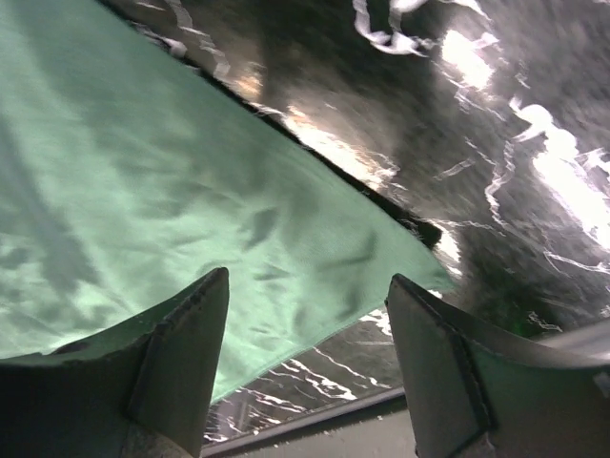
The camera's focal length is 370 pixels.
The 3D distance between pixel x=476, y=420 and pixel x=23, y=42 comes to 0.18 metres.
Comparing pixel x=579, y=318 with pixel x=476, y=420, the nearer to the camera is pixel x=476, y=420.
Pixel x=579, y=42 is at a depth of 0.11 metres.
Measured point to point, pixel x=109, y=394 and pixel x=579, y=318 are 0.24 metres apart.
